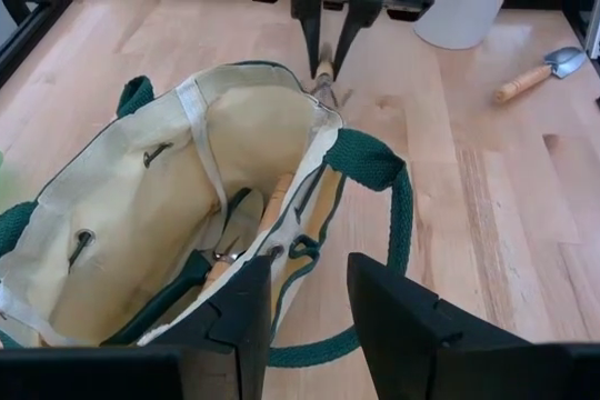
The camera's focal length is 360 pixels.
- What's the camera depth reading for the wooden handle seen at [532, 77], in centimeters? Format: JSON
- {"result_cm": 40.4}
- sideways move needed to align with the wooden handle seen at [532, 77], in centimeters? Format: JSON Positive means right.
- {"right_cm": 28.4}
